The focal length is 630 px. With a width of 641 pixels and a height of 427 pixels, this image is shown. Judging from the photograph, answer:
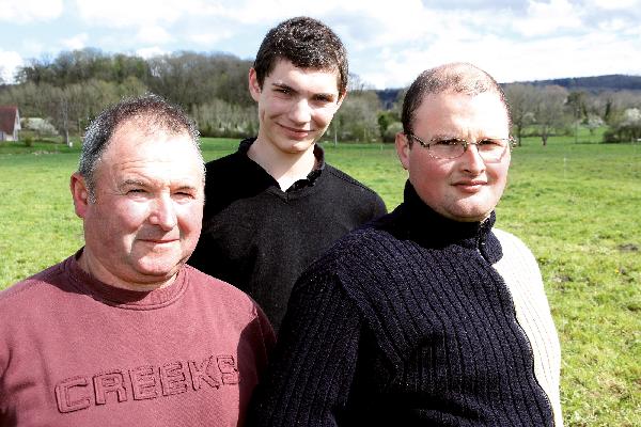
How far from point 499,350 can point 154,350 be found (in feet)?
3.95

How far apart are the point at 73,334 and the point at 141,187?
1.68ft

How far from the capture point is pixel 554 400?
2.47 meters

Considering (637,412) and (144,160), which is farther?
(637,412)

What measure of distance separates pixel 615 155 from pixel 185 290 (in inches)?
1813

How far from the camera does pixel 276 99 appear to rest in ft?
10.5

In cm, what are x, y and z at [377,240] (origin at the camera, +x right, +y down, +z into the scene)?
(21, 10, 231)

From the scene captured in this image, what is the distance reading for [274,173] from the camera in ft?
10.8

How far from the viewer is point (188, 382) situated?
2.07 meters

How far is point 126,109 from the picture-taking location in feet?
6.95

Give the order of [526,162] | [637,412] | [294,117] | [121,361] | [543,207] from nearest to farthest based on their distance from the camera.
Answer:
[121,361], [294,117], [637,412], [543,207], [526,162]

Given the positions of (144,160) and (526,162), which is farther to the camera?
(526,162)

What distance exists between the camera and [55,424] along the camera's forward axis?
187cm

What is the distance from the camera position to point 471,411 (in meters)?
2.20

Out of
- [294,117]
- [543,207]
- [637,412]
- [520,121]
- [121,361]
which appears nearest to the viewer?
[121,361]

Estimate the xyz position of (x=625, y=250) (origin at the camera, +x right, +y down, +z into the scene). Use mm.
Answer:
(5872, 710, 12109)

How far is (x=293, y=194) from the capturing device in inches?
128

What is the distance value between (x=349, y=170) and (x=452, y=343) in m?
28.9

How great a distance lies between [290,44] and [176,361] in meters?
1.70

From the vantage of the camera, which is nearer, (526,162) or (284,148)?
(284,148)

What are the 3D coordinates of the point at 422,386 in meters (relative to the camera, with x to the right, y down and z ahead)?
(0.35, 0.60, 2.17)

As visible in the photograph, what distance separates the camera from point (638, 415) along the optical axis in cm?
569

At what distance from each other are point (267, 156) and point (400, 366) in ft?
5.08
